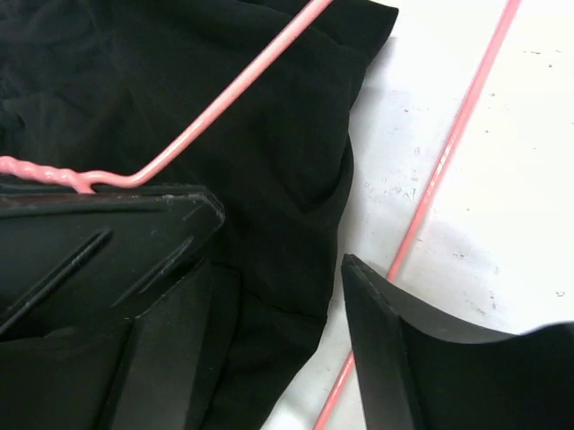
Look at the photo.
closer: point (446, 149) or point (172, 236): point (172, 236)
point (160, 285) depth (from camera): 108 millimeters
point (491, 53) to point (160, 285) straight line: 158 millimeters
3D dist point (446, 149) to point (312, 116): 61 millimeters
point (312, 116) camera distance: 150 millimeters
